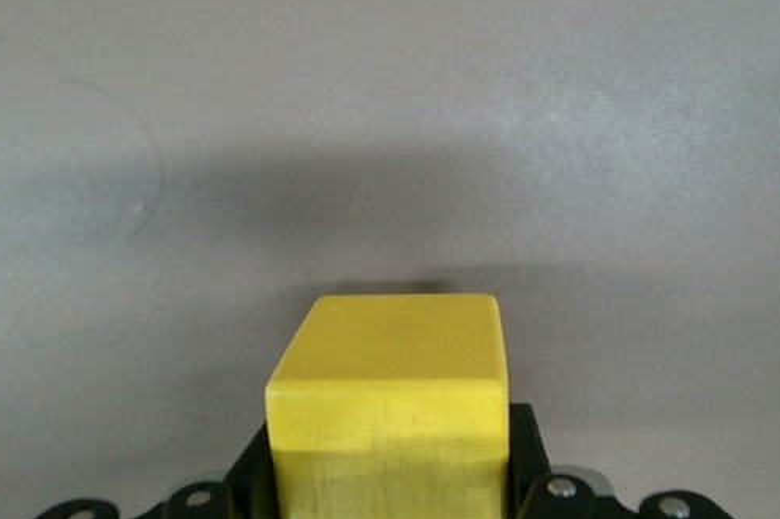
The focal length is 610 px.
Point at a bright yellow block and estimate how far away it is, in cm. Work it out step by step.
Position in the image: (386, 392)
Edges: (270, 439), (507, 439)
Span in the image = 507 - 270 = 237 px
Real span: about 4.8 cm
Depth = focal length * real span / span in the image = 610 * 4.8 / 237 = 12.4 cm
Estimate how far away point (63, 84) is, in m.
0.19
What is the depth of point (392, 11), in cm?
18.7
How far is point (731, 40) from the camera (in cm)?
18.5
